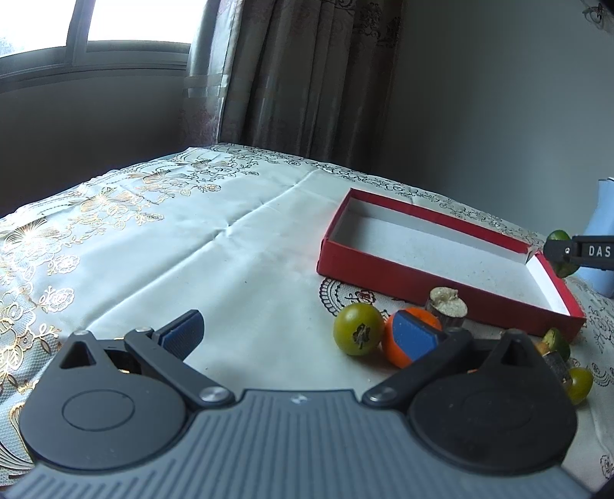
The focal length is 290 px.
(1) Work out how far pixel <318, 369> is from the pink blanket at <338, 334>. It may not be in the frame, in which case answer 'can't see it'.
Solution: can't see it
(2) Point to the cut brown stub. It may not be in the frame, in which case answer 'can't see it'.
Solution: <447, 306>
(3) Locate the flowered tablecloth with one point. It may not be in the frame, in which case answer 'can't see it'.
Solution: <154, 245>
(4) Which is nearer in depth, pixel <525, 279> or pixel <363, 139>?
Solution: Pixel <525, 279>
(5) What depth does the camera see the red box at <402, 281> at? It may not be in the frame, in which case answer 'can't see it'.
Solution: Roughly 22.5 centimetres
(6) What's the distance from my viewpoint to pixel <359, 274>?
Solution: Roughly 23.6 centimetres
